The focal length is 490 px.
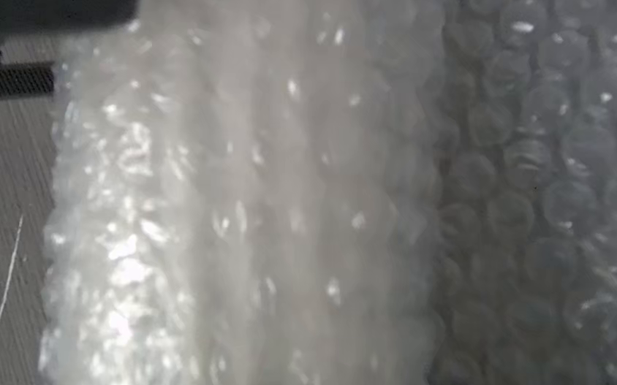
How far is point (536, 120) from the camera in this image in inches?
3.79

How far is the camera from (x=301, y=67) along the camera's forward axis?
65 millimetres

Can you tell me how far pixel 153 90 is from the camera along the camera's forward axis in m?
0.062

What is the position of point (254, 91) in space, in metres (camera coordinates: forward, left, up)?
(0.063, 0.007, 0.012)

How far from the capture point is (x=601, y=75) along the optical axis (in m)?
0.092

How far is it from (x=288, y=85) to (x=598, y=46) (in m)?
0.061

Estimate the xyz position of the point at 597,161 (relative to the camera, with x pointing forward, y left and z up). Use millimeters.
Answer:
(92, -49, 5)

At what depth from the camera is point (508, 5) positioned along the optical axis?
0.322 ft

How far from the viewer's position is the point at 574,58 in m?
0.094

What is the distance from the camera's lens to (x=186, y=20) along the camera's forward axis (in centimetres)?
6.3

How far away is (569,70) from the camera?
0.094m

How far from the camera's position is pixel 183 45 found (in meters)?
0.062

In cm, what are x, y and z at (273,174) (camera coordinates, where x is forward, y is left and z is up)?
(6.4, 0.5, 0.2)

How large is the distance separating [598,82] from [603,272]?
31 mm
